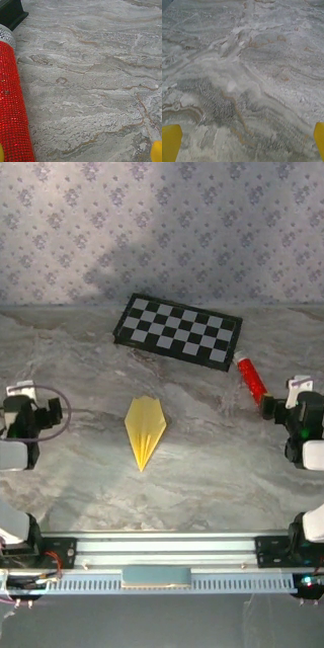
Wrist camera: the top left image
Prompt: Is the red glittery tube @ (2,108) on the left or right of the gripper as seen in the photo?
Response: Left

Prompt: Along the approach vector, what's the offset from the TCP to the red glittery tube @ (2,108) in mm?
Response: Around 47 mm

